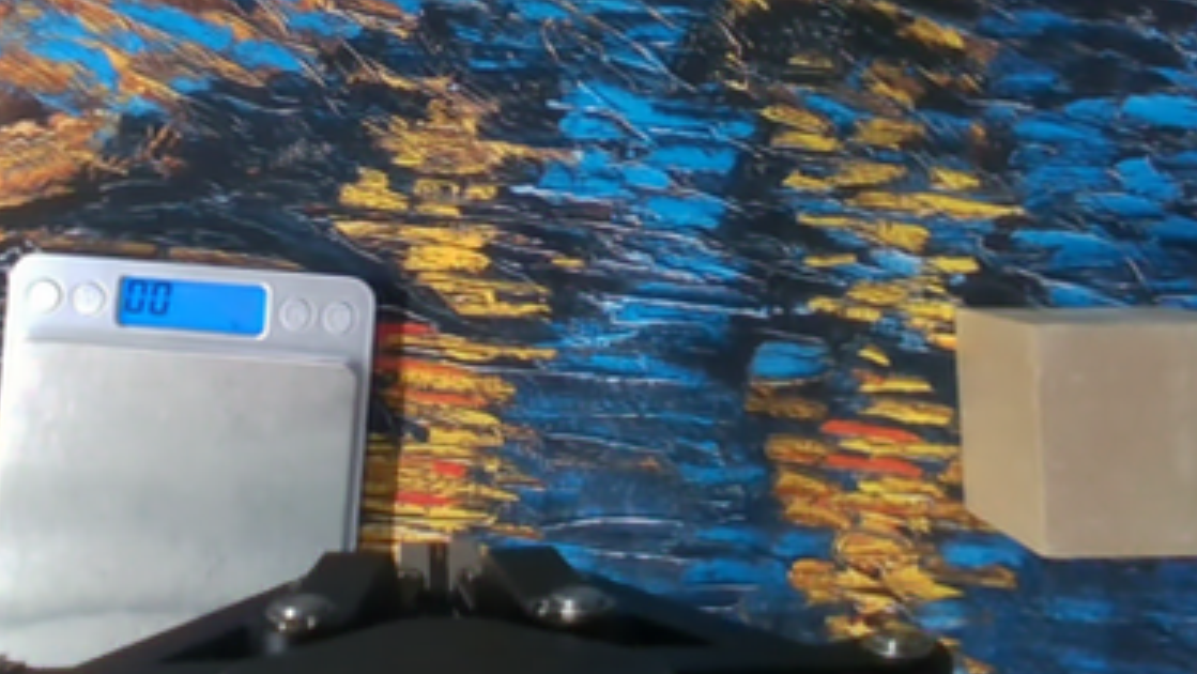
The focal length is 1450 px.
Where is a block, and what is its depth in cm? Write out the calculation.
Pixel: (1115, 396)
Edges: (1116, 309), (1116, 556)
Apparent size = 556 - 309 = 247 px
Real size ≈ 6.1 cm
Distance from the camera = focal length × real size / apparent size = 1450 × 6.1 / 247 = 35.8 cm
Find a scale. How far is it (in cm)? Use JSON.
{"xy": [181, 370], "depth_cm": 41.2}
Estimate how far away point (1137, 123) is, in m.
0.43
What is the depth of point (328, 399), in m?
0.41
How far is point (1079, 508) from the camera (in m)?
0.36
